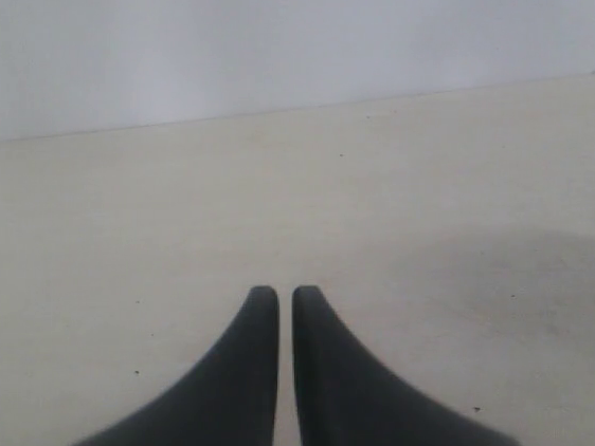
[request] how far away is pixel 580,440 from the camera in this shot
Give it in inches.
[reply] Depth: 11.1 in.
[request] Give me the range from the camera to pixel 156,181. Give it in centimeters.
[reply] Estimated at 55.0 cm.
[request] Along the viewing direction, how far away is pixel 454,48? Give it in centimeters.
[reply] Roughly 62.5 cm from the viewpoint.
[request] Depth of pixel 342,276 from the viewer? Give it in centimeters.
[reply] About 40.1 cm from the camera.
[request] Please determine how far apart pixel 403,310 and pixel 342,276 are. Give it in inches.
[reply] It's about 2.2 in.
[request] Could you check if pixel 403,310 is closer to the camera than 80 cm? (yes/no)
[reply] Yes.
